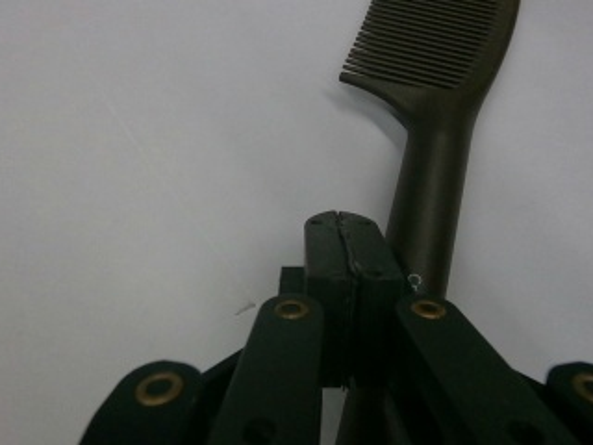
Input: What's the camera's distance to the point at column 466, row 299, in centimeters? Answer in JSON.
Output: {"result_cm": 11.7}
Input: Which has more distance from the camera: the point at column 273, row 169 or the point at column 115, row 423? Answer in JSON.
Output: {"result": "point at column 273, row 169"}
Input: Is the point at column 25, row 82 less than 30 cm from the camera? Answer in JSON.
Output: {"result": true}
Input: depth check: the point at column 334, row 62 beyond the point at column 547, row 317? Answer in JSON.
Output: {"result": true}
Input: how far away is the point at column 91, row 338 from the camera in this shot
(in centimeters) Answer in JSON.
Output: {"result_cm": 11.3}
